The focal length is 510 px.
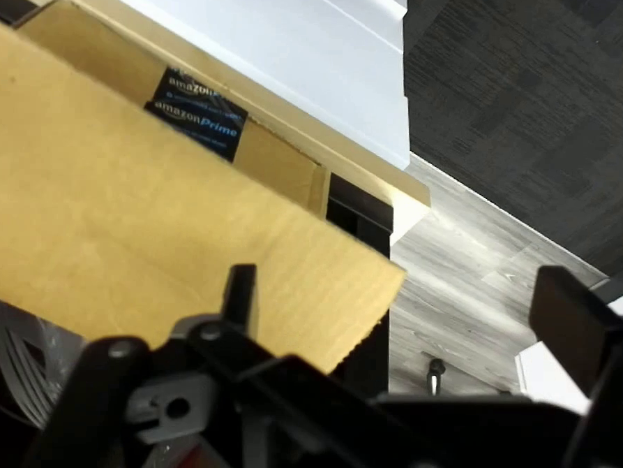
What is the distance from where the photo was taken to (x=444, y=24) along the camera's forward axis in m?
1.266

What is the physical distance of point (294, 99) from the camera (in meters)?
0.493

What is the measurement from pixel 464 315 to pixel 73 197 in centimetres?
194.5

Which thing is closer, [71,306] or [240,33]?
[71,306]

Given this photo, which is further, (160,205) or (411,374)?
(411,374)

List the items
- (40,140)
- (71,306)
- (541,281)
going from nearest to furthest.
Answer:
(541,281) → (40,140) → (71,306)

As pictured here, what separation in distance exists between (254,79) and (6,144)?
1.072 ft

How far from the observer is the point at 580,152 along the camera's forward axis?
145.8cm

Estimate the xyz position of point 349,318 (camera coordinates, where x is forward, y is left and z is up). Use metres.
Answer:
(0.233, -0.017, -0.039)

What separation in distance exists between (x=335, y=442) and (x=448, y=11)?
134.0cm

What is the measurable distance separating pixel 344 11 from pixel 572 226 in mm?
1229

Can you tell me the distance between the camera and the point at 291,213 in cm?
20.6

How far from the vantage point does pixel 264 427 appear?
0.312ft

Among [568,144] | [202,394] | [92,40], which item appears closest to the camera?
[202,394]

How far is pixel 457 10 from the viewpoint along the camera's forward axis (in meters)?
1.240

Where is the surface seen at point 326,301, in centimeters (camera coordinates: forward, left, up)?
(22.8, -0.6, -3.0)

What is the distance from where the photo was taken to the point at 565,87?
1.338 meters

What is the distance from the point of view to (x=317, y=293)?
0.225 meters

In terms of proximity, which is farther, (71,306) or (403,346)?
(403,346)

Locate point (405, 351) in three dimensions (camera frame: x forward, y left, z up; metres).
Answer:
(2.194, -0.400, -0.502)

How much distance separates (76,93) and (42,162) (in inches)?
1.24

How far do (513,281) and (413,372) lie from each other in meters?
0.692

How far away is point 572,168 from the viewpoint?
1495mm
